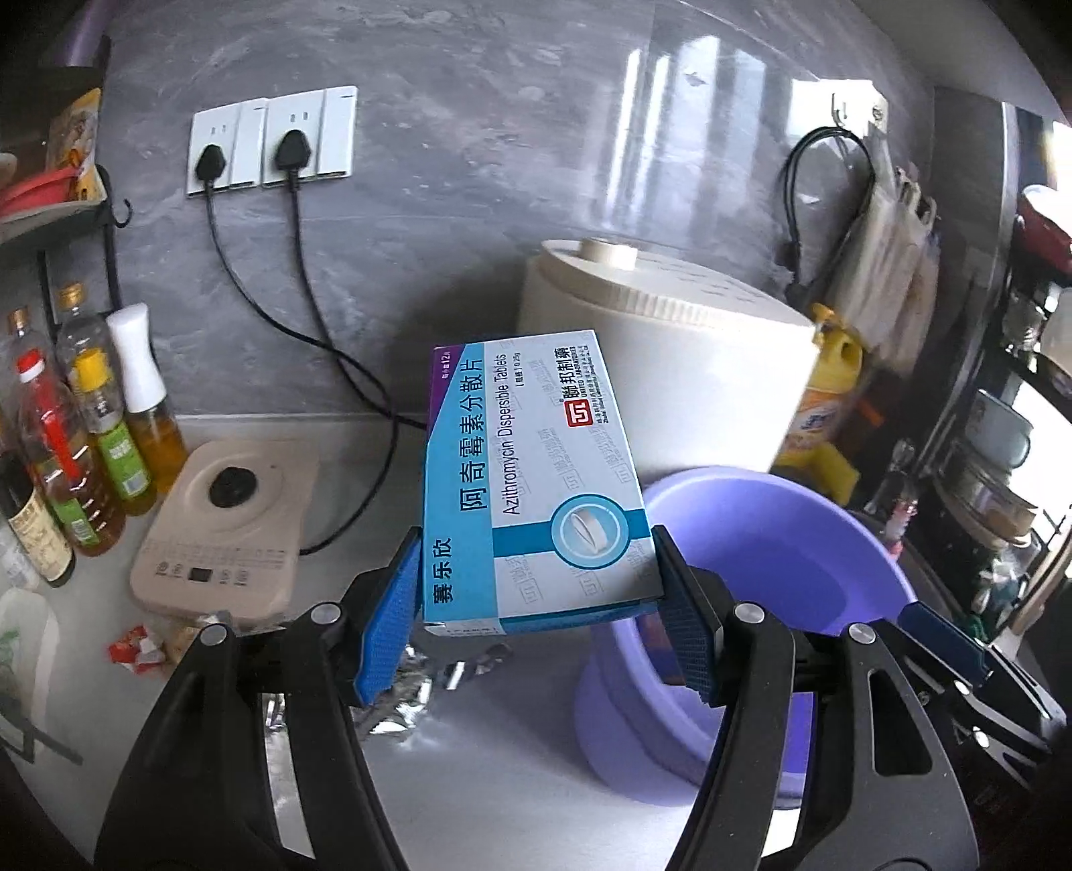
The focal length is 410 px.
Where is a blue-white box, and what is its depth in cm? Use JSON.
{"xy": [537, 533], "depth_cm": 10.6}
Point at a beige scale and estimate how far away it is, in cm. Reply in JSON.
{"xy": [221, 545], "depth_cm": 26.9}
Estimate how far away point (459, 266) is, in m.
0.36
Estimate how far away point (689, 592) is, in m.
0.08
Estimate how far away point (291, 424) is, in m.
0.40
